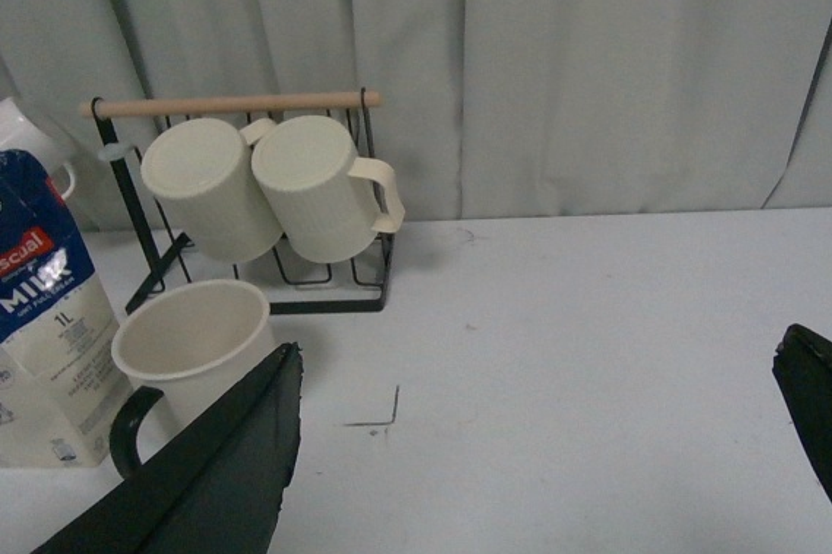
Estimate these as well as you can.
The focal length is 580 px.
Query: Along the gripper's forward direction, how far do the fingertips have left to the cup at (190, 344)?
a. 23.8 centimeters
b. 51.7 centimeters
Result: a
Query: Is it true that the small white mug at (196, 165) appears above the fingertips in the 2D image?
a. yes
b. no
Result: a
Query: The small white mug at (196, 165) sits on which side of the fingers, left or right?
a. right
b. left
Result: b
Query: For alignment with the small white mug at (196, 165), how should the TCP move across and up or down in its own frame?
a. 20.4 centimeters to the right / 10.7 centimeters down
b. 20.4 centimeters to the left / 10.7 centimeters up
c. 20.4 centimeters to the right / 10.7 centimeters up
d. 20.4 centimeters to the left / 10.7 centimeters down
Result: d
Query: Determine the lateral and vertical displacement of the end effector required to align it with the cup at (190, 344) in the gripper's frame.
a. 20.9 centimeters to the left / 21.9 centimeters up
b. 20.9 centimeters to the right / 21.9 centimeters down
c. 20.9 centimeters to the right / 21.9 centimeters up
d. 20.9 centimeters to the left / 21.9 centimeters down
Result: d
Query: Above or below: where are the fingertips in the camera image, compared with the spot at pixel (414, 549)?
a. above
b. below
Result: a
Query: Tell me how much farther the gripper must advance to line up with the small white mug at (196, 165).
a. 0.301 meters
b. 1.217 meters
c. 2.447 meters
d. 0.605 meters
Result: a
